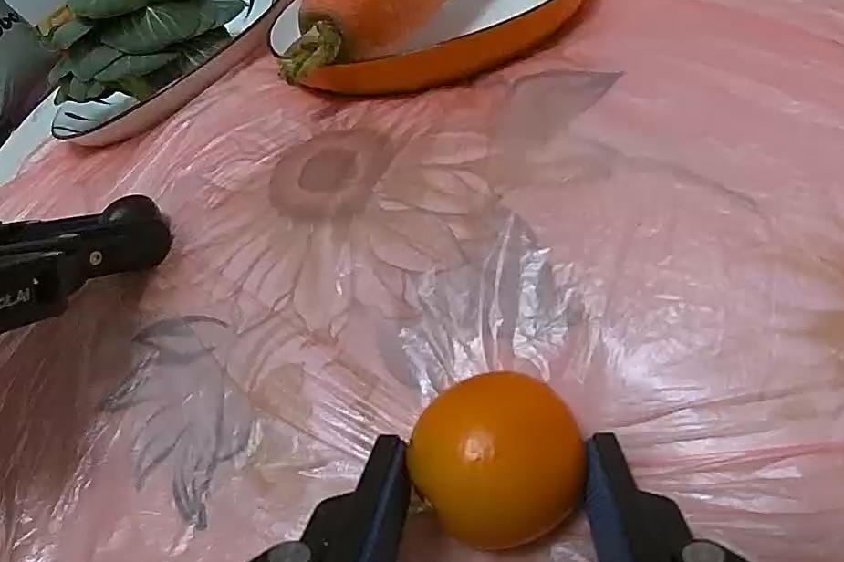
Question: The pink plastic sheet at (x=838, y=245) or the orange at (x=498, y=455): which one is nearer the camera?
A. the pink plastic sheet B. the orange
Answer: B.

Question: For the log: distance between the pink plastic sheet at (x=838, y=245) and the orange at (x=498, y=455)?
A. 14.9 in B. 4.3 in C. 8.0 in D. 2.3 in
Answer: B.

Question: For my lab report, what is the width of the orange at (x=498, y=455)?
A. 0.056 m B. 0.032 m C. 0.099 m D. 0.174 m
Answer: B.

